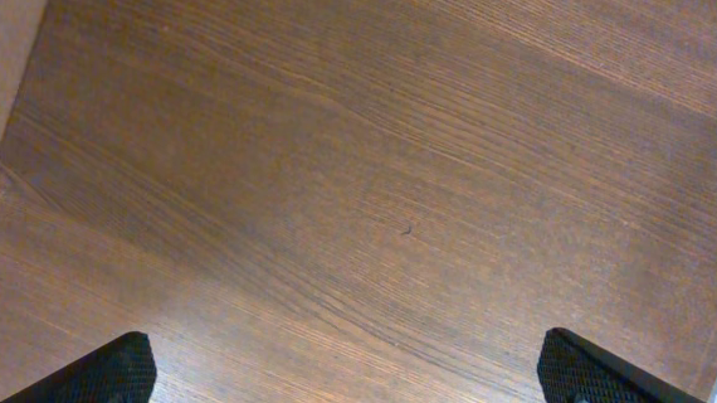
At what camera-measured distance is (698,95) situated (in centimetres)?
33.0

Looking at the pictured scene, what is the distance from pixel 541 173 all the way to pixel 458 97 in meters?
0.09

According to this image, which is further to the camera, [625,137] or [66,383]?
[625,137]

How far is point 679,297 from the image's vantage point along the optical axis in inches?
13.14

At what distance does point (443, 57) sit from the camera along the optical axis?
33.6cm

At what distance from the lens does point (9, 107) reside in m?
0.35

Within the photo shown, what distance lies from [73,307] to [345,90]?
0.999 feet

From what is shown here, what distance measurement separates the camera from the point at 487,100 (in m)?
0.34

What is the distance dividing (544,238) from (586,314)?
0.07 m

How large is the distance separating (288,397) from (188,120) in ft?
0.83

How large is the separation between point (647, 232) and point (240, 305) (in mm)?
341

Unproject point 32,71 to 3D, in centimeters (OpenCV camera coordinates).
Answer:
(-28.5, -11.4, 34.8)

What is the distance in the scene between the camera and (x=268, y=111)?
0.34 metres

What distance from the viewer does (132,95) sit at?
1.132 feet

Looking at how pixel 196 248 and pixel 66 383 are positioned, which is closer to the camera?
pixel 66 383

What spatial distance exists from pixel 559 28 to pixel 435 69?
0.340 feet

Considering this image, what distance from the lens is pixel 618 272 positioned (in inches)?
13.19

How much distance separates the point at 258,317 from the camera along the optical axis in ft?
1.13

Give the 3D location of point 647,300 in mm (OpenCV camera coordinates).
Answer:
(236, 81, 335)

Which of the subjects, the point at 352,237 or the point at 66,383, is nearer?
the point at 66,383

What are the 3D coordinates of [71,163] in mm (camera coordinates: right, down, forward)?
(-251, -34, 348)
